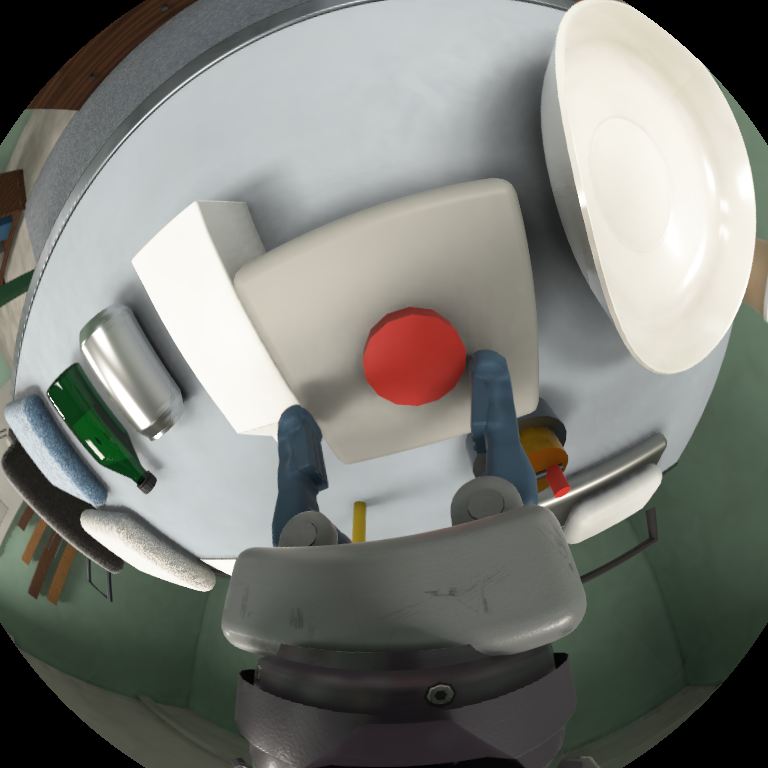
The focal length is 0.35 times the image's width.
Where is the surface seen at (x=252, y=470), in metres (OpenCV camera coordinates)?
(-0.154, 0.101, 0.283)

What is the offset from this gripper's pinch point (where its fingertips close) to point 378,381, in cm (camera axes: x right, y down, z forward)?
(-0.5, -0.7, -0.6)

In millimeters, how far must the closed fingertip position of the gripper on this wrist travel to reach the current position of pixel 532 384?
78

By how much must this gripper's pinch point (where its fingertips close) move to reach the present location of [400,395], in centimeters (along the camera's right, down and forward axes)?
(0.5, -0.1, -0.2)

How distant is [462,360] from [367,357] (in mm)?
40

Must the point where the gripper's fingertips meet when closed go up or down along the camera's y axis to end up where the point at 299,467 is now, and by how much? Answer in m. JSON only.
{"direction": "down", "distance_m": 0.024}

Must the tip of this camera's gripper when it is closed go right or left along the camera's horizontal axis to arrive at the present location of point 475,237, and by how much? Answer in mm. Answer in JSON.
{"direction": "right", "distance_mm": 33}

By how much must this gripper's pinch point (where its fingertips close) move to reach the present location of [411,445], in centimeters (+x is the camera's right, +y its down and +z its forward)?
(1.3, 3.0, 3.1)

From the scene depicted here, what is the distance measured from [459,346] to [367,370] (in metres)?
0.039

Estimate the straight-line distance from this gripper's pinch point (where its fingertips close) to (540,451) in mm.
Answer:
147

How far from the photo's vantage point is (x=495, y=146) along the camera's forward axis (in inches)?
4.68

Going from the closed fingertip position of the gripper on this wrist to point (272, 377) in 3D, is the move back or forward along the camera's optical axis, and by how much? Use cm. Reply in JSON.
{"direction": "forward", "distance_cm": 2.1}

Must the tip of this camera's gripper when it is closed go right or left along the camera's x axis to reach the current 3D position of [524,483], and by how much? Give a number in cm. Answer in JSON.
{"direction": "right", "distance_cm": 3.4}

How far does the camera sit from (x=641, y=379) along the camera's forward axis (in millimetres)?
225

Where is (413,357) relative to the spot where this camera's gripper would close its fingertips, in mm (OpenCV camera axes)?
(10, -17, -12)

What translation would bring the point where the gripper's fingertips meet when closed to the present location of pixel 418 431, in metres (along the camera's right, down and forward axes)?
(0.017, 0.020, 0.024)

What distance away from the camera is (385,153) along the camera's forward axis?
12.5cm

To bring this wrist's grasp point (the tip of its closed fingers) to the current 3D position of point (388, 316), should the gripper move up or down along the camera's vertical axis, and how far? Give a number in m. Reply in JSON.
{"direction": "up", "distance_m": 0.033}

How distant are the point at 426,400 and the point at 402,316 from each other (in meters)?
0.041

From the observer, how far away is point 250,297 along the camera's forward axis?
0.103m
